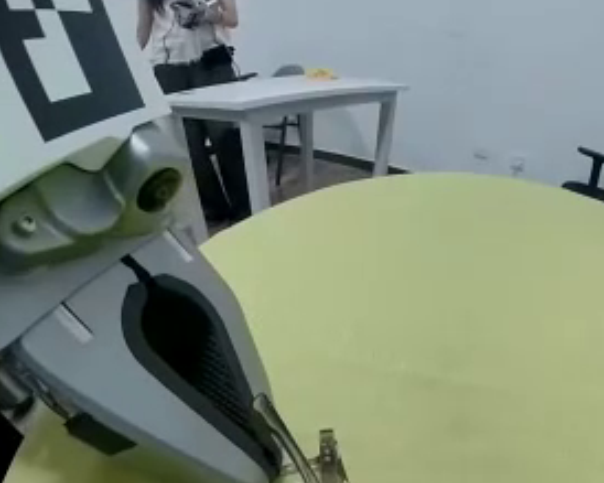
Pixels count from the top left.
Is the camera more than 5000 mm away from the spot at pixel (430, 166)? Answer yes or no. No.
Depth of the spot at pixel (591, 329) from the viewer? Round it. Approximately 21 cm.
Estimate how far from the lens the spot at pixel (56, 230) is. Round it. Approximately 8 cm.
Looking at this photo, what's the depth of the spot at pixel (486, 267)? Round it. Approximately 28 cm.
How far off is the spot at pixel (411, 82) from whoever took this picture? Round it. Approximately 233 cm.
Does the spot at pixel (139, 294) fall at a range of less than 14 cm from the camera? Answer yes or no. Yes.
